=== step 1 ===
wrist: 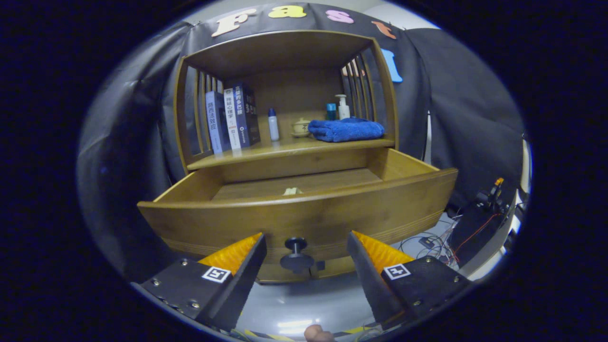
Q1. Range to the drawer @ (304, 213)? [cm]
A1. 14.1

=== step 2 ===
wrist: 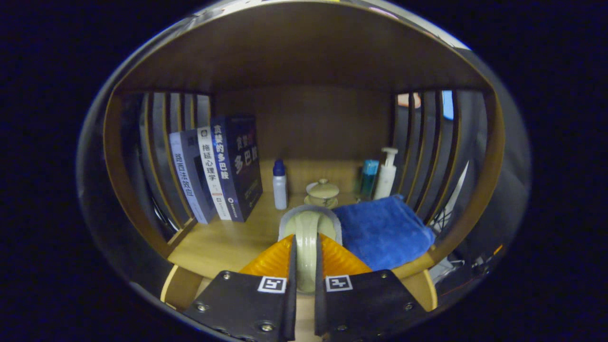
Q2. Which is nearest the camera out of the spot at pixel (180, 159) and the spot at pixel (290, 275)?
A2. spot at pixel (290, 275)

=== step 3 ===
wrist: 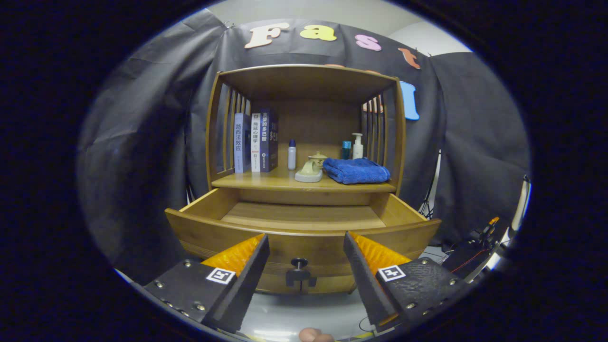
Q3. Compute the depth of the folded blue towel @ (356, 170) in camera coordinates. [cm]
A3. 41.1

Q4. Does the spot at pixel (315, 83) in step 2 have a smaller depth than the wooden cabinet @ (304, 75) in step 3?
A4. Yes

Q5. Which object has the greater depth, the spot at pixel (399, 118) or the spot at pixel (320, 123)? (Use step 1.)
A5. spot at pixel (399, 118)

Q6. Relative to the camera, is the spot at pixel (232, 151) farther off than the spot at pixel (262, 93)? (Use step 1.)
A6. No

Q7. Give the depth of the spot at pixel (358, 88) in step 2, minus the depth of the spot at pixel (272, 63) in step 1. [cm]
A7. -8.5

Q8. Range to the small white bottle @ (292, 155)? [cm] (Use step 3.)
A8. 61.0

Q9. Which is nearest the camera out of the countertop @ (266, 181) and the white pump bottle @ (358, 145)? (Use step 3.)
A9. countertop

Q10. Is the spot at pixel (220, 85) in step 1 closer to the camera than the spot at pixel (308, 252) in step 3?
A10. No

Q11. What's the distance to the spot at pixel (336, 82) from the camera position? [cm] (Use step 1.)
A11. 56.5

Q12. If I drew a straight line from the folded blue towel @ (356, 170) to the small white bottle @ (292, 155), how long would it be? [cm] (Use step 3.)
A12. 29.1

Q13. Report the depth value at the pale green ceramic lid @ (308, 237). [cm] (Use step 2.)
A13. 12.8

